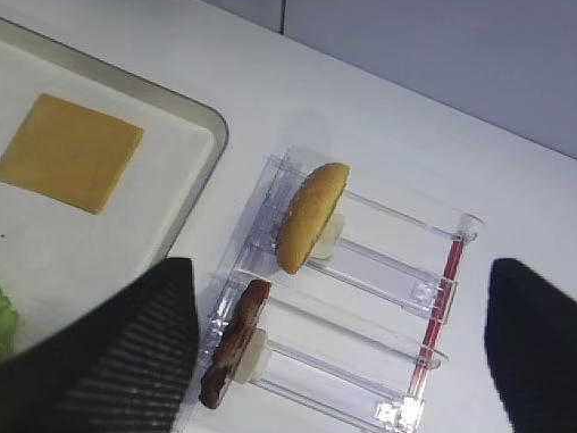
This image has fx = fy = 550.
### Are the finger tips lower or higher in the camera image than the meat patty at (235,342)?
The finger tips are higher in the camera image.

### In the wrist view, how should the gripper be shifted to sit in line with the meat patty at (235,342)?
It needs 6.9 cm to the left and 16.4 cm down.

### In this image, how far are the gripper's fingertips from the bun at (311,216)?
The gap is 26.9 cm.

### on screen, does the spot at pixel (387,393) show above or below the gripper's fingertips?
The spot at pixel (387,393) appears below the gripper's fingertips in the picture.

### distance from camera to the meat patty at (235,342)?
Roughly 35.5 cm from the viewpoint.

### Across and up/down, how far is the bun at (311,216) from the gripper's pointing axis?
To center the bun at (311,216) on the tool axis, the gripper moves 2.2 cm to the left and 10.5 cm down.

